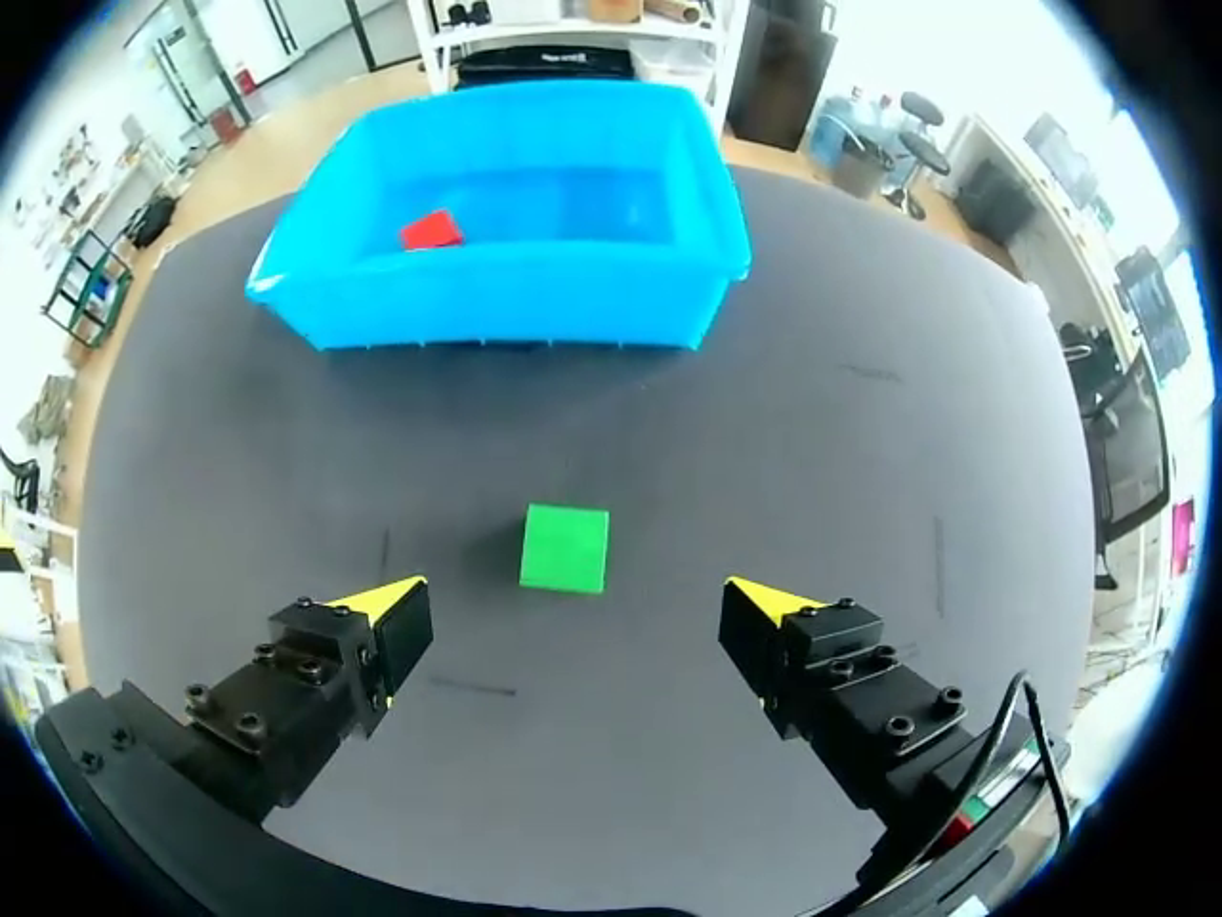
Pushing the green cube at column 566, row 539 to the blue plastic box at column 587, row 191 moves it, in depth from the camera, farther
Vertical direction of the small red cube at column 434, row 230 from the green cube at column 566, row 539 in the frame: up
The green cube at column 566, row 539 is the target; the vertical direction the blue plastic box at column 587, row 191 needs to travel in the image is down.
